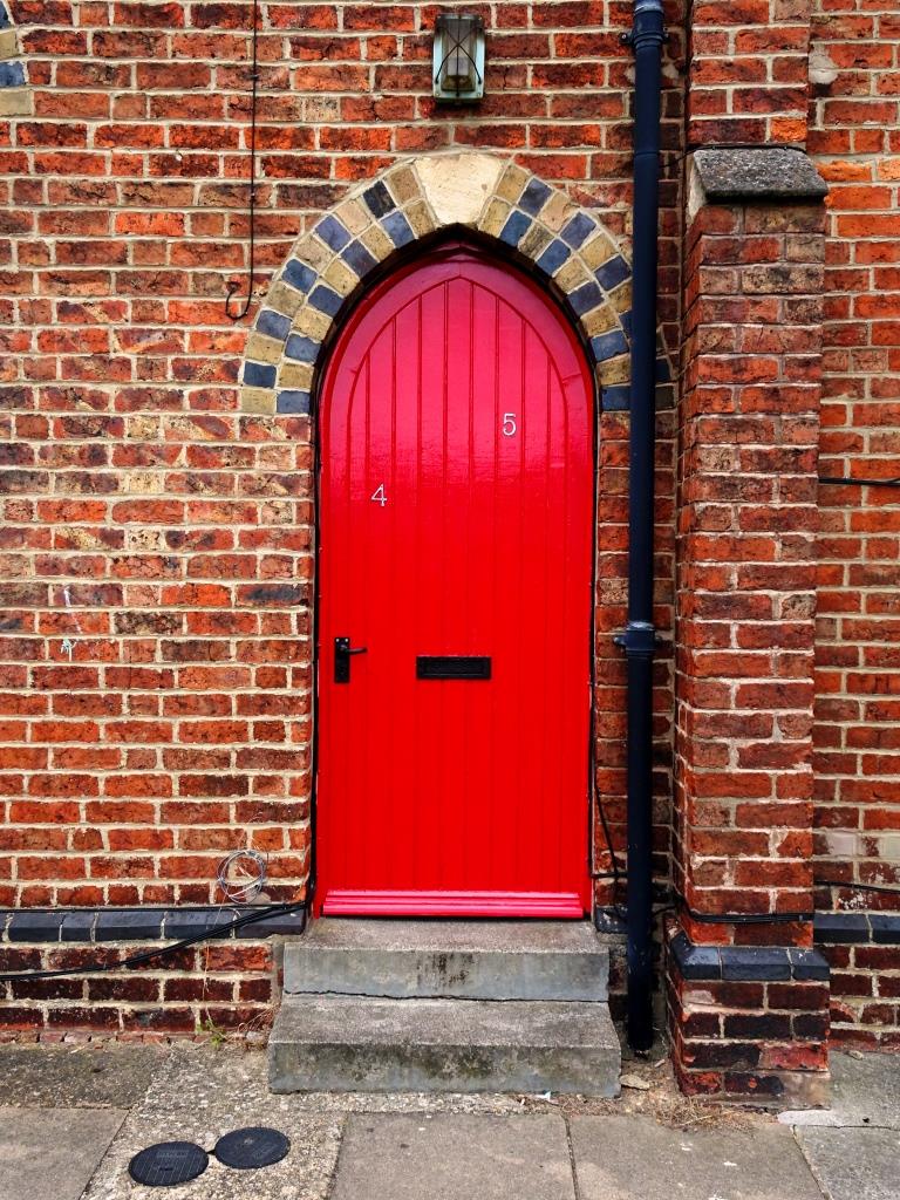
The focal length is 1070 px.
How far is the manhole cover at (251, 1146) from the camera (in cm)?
286.5
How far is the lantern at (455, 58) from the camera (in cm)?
325.4
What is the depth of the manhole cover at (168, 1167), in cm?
278.8
